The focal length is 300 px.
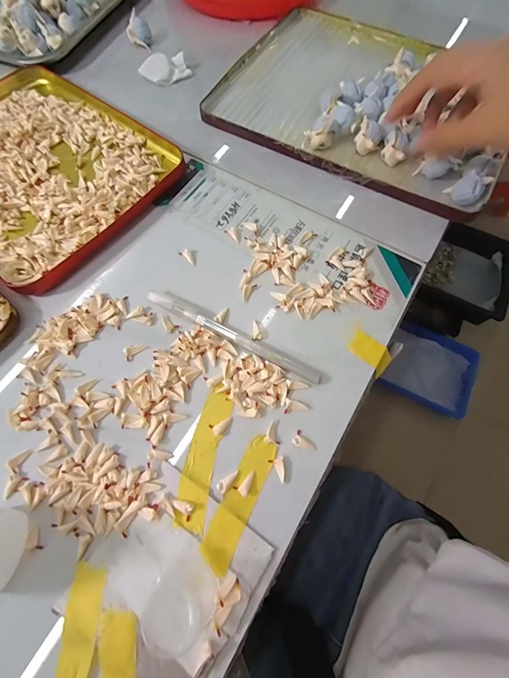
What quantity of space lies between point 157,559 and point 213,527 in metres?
0.036

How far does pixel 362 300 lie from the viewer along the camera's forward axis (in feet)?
0.815

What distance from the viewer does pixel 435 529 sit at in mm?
321

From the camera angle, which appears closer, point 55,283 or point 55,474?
point 55,474

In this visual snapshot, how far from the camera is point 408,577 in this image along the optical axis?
280mm

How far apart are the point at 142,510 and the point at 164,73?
44.0cm

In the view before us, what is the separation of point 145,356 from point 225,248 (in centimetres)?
11.7

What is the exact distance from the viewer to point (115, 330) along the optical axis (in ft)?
0.791

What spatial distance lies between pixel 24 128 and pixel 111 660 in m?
0.442

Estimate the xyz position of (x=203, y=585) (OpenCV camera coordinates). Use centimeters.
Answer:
(-2.9, 14.0, 17.3)

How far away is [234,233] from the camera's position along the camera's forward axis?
0.271 metres

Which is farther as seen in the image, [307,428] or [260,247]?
[260,247]

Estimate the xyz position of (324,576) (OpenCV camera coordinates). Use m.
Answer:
(0.070, 0.236, 0.301)

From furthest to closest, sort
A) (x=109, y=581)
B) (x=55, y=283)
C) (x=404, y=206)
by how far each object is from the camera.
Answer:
(x=404, y=206)
(x=55, y=283)
(x=109, y=581)

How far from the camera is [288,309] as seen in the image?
24.5 cm

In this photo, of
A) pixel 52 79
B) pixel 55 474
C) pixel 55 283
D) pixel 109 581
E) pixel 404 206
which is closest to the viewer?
pixel 109 581

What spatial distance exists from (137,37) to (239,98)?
0.166m

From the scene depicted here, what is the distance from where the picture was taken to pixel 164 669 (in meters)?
0.164

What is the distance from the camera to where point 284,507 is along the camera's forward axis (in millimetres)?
196

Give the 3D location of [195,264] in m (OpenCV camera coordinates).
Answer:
(-0.052, -0.066, 0.265)

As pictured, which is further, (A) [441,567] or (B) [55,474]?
(A) [441,567]

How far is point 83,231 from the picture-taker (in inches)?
10.53

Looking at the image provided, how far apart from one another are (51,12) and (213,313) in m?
0.442
